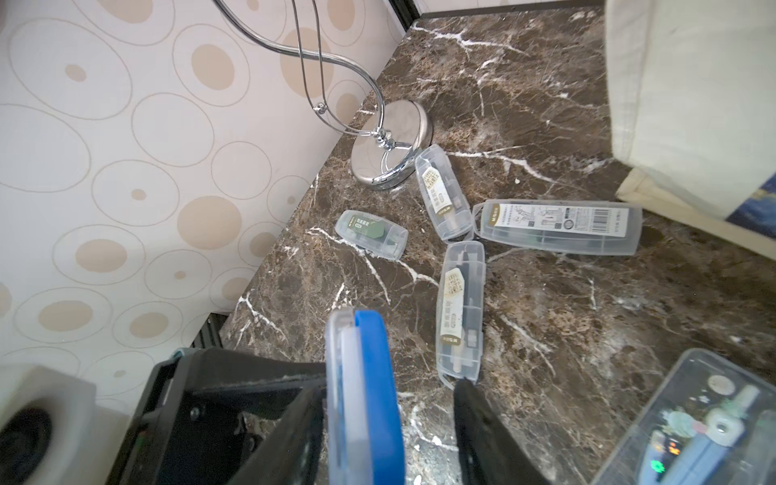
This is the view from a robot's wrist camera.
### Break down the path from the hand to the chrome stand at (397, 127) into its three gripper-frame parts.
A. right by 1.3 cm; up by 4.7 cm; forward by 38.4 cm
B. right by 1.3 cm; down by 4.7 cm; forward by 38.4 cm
A. right by 1.3 cm; up by 4.7 cm; forward by 38.4 cm

